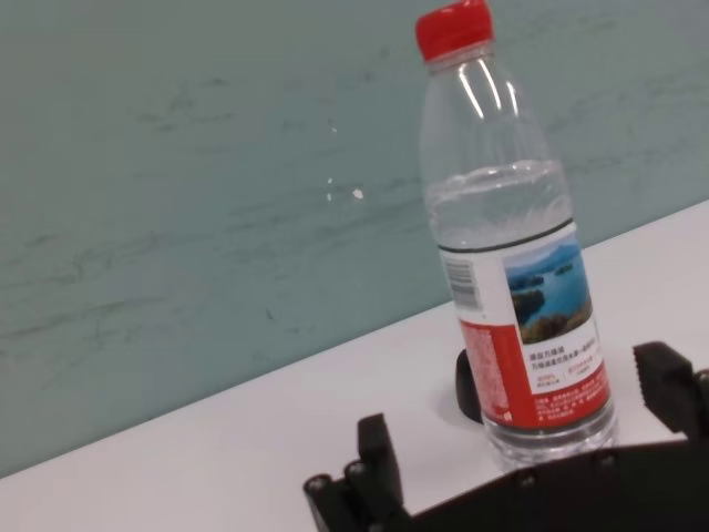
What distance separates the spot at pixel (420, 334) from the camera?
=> 56.5 cm.
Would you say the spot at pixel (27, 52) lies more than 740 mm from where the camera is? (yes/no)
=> No.
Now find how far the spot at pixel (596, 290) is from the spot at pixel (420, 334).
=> 15.0 cm.
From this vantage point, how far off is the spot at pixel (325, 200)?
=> 56.8 cm.
